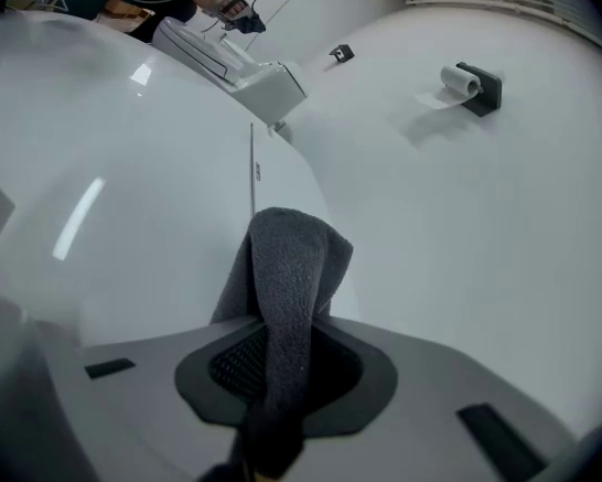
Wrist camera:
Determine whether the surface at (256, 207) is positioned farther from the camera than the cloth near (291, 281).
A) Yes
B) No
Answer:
A
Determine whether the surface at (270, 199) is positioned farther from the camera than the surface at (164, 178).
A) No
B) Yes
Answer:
B
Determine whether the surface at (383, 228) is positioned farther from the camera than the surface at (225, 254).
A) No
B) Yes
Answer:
B
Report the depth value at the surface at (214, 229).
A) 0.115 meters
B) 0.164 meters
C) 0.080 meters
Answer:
A
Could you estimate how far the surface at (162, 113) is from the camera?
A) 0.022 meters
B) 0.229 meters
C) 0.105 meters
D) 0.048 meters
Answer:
C
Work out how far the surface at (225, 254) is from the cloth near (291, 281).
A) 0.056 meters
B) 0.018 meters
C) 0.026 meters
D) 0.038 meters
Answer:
A
